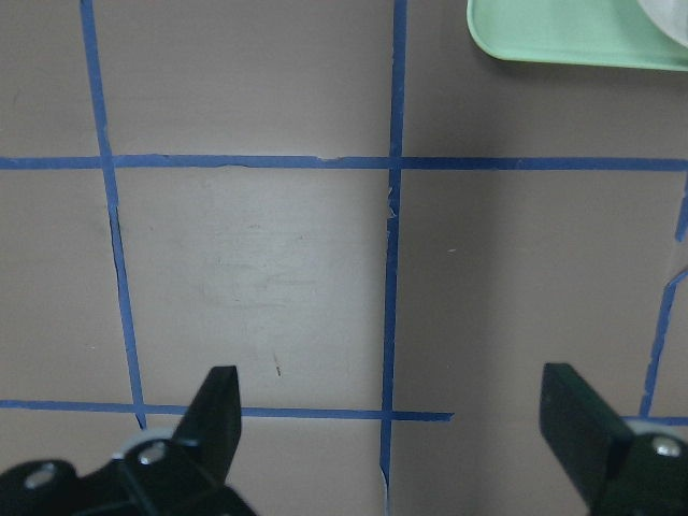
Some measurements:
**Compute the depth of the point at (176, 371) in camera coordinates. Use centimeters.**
Estimated at 47.1 centimeters.

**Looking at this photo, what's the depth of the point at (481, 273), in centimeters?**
About 43.3 centimeters.

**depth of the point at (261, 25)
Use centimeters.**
The point at (261, 25) sits about 38.2 centimeters away.

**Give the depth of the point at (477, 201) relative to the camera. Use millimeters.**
Roughly 415 millimeters from the viewpoint.

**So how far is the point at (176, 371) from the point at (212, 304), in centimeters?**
I'd say 7.9 centimeters.

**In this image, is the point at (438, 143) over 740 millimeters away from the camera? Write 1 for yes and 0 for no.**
0

